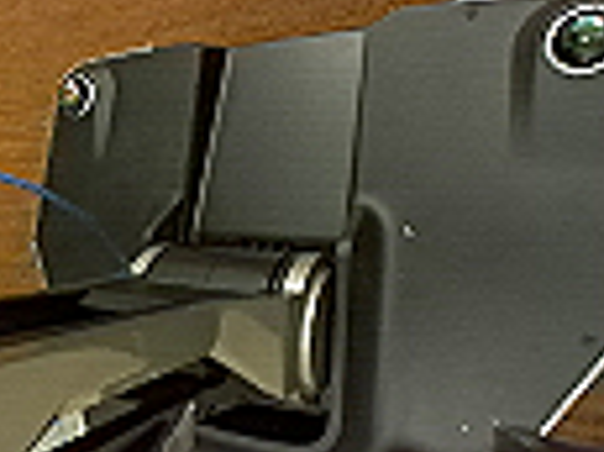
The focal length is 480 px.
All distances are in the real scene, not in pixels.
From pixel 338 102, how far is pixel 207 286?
0.810 feet

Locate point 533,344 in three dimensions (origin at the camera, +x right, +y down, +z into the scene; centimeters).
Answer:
(17.9, 9.2, 38.5)

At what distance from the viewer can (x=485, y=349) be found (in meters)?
0.393

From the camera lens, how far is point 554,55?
39.6 centimetres

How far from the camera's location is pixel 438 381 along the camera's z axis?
1.305ft

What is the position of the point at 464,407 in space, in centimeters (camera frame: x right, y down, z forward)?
(13.0, 14.6, 39.2)

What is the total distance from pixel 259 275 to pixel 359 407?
147 millimetres

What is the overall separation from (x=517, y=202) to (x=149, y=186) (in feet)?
1.207

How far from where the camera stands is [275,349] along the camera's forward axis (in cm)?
33.3

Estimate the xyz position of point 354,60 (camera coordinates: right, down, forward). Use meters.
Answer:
(0.054, -0.173, 0.500)

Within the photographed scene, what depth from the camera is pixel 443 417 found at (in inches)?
15.51

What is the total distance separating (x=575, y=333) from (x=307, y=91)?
0.333m

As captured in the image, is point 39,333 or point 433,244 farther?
point 433,244

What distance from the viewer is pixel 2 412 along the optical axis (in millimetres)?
163

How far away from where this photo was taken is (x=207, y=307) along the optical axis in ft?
0.927

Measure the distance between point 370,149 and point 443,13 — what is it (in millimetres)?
139

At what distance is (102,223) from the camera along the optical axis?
1.776 ft

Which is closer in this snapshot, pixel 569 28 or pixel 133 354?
pixel 133 354

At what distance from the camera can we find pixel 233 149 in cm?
53.1

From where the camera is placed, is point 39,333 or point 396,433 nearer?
point 39,333

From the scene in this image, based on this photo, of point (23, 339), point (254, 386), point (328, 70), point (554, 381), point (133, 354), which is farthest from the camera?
point (328, 70)

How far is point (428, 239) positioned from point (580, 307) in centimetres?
12.1

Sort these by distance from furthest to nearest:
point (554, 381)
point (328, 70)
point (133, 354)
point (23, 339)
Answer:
1. point (328, 70)
2. point (554, 381)
3. point (133, 354)
4. point (23, 339)
